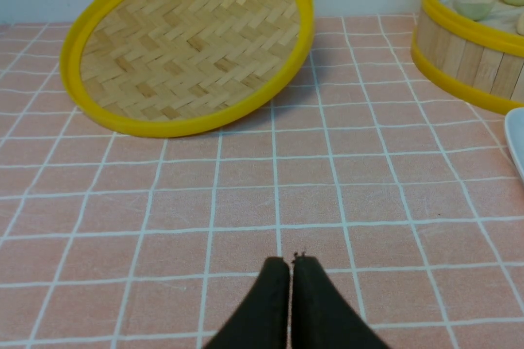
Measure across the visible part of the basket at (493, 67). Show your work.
Real size ≈ 7.1 cm
Edges: (488, 109), (512, 33)
Size in pixels = sqrt((512 - 488)^2 + (109 - 33)^2) = 80 px
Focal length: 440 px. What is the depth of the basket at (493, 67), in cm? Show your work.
Depth = focal length * real size / size in pixels = 440 * 7.1 / 80 = 39.0 cm
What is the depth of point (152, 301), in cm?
26.8
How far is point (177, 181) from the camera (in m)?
0.347
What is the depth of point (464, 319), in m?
0.259
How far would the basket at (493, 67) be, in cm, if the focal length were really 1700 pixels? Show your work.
Depth = focal length * real size / size in pixels = 1700 * 7.1 / 80 = 150.9 cm
